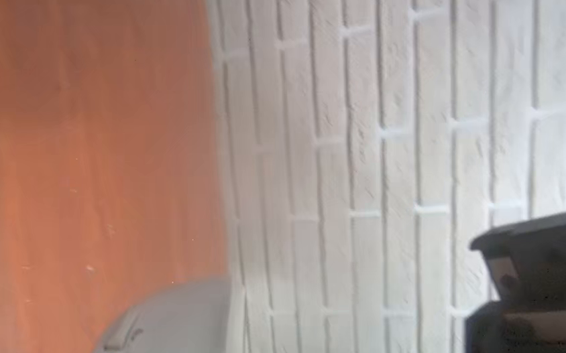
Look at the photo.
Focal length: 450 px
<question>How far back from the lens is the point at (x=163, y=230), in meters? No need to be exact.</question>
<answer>0.46 m</answer>
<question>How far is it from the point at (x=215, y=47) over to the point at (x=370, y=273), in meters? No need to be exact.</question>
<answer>0.42 m</answer>
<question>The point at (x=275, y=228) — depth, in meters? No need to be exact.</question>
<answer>0.78 m</answer>
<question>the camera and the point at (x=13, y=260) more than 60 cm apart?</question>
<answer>no</answer>
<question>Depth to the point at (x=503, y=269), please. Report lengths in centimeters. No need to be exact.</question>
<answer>19 cm</answer>
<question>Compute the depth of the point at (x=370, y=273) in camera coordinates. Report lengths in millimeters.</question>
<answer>773 mm</answer>
